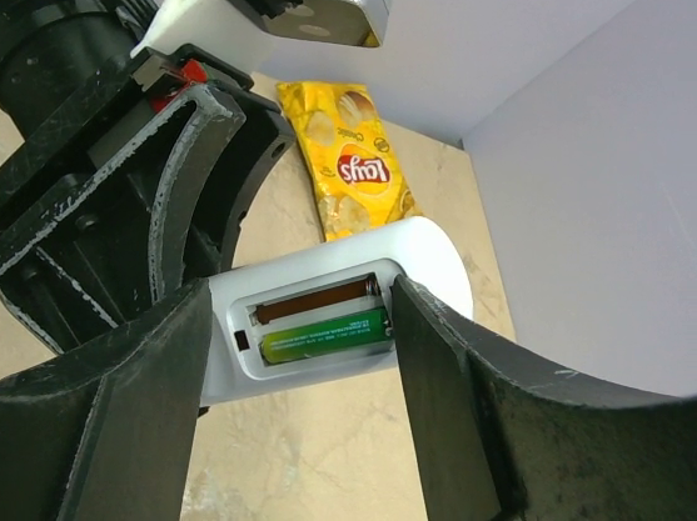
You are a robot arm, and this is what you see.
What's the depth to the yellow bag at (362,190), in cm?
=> About 61.5 cm
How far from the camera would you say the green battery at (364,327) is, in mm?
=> About 148 mm
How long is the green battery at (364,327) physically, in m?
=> About 0.042 m
